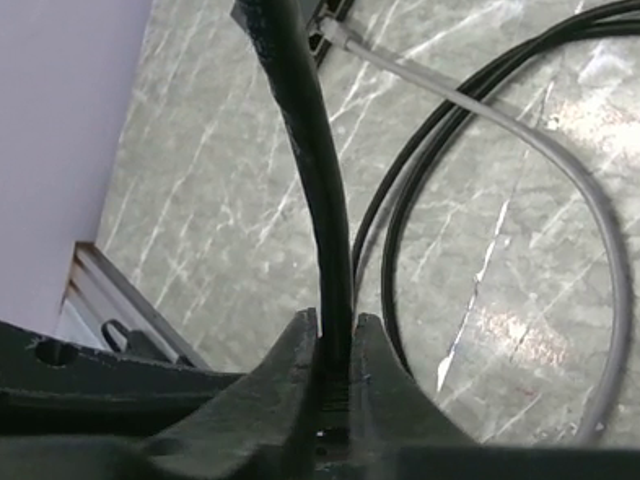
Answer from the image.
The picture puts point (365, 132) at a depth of 41.1 cm.
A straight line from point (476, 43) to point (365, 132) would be 9.3 cm long.
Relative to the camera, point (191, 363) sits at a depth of 54.9 cm.
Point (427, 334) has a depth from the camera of 35.6 cm.
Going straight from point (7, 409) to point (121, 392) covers 2.3 cm.
